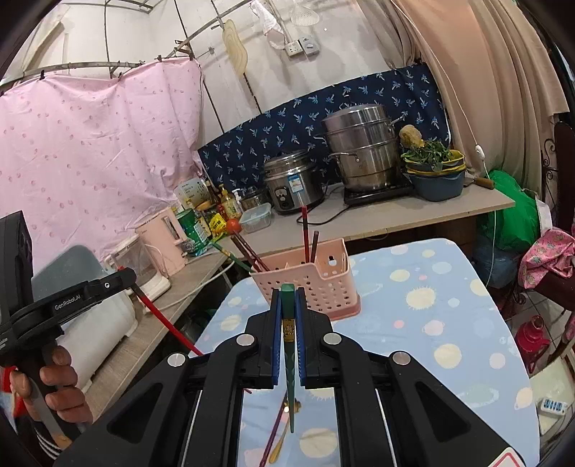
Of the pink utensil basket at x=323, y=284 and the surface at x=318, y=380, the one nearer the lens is the surface at x=318, y=380.
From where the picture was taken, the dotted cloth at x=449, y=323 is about 0.29 metres away.
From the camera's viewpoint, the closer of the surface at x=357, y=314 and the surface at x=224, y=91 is the surface at x=357, y=314.
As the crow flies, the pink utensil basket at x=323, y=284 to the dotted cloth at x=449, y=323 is 0.25 metres.
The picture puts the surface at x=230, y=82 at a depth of 1.10 metres.
